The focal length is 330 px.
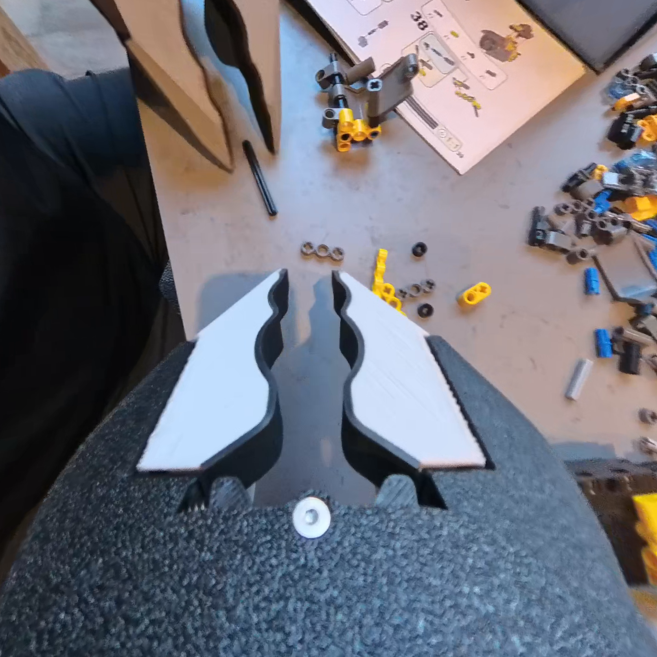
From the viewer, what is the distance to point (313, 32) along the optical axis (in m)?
0.198

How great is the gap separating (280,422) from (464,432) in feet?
0.136

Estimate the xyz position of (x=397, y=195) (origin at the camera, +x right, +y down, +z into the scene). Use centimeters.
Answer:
(3.9, -7.7, 18.7)

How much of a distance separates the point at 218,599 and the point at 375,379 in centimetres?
5.2

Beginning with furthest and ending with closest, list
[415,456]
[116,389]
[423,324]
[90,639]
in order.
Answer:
1. [116,389]
2. [423,324]
3. [415,456]
4. [90,639]

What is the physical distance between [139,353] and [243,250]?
0.155m

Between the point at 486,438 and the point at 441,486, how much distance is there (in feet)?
0.053

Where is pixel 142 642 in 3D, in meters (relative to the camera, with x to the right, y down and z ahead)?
(-0.023, 0.038, 0.041)

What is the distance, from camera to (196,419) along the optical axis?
0.237ft

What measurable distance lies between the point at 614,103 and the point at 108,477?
0.324m

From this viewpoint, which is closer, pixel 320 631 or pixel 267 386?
pixel 320 631

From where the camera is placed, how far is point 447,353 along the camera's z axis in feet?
0.307

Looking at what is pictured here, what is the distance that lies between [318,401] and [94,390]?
0.166m

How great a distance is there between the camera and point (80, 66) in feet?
2.874

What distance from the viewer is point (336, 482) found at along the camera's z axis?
0.522ft

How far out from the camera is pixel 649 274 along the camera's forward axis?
190 mm

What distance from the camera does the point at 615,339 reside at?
0.599 feet

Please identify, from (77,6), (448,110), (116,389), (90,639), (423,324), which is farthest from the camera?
(77,6)

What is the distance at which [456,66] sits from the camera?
20.4 cm

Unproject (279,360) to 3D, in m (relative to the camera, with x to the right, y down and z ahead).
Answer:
(-0.025, 0.015, 0.165)

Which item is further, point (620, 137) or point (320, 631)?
point (620, 137)

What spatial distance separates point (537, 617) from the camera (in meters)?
0.046

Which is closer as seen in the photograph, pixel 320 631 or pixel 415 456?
pixel 320 631
